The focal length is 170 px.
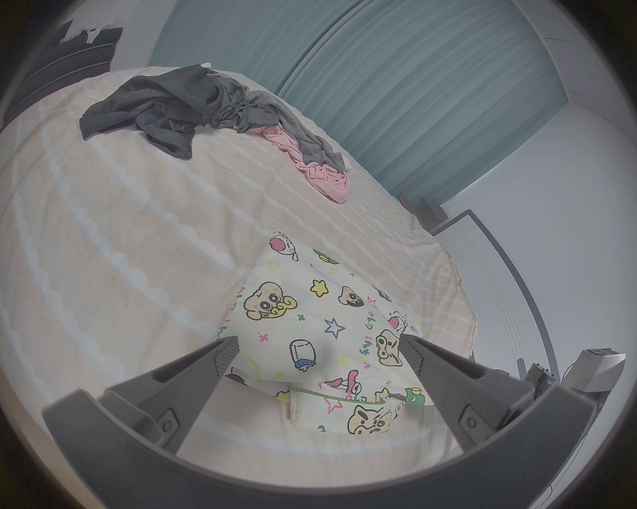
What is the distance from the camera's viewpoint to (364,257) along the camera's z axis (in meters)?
0.41

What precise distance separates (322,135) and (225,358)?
1.08 metres

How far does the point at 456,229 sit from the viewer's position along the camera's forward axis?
46.61 inches

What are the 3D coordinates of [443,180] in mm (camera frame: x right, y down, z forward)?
(1173, -692, 1301)

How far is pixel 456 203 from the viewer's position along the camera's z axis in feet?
4.29

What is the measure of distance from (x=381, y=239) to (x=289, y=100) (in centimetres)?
131.3

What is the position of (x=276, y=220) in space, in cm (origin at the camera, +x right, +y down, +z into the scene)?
(-6.8, -5.7, 27.9)

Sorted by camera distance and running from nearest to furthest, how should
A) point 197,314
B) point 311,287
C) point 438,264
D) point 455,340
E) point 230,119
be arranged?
point 197,314 < point 311,287 < point 230,119 < point 455,340 < point 438,264

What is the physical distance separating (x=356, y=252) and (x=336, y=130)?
49.17 inches

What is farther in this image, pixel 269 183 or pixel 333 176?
pixel 333 176

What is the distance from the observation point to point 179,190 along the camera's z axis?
18.7 cm

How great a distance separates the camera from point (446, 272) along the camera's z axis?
731 mm

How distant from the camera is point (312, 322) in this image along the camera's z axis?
17.2 centimetres

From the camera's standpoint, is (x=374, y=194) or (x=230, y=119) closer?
(x=230, y=119)

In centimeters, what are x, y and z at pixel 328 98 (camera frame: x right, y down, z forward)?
(8.4, -116.0, 100.7)

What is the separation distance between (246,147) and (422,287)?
0.71 m

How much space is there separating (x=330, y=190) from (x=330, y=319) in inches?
13.46

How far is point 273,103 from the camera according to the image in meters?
0.36

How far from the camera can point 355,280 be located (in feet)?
0.87

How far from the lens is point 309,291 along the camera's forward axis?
0.19 m

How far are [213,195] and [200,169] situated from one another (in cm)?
6.2

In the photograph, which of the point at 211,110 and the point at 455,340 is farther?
the point at 455,340

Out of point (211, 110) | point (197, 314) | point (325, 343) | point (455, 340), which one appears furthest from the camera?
point (455, 340)
